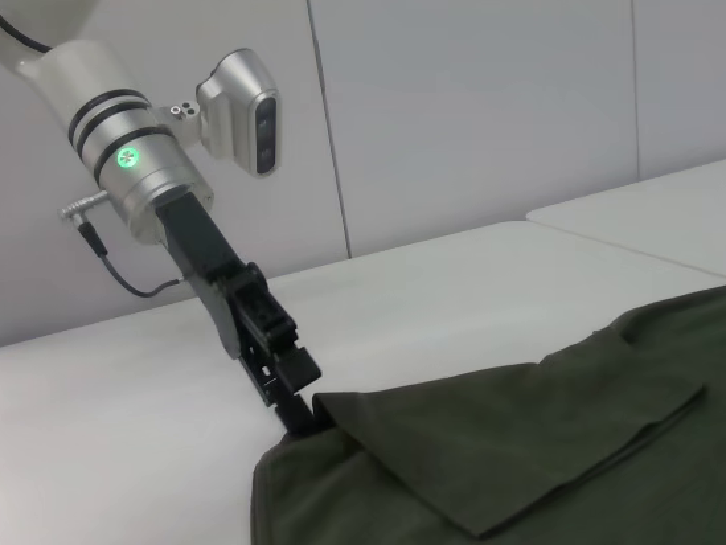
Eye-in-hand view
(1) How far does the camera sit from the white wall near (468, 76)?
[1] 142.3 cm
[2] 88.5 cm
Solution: 2
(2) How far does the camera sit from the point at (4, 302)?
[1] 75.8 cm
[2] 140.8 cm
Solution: 1
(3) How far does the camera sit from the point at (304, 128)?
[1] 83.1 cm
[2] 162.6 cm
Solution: 1
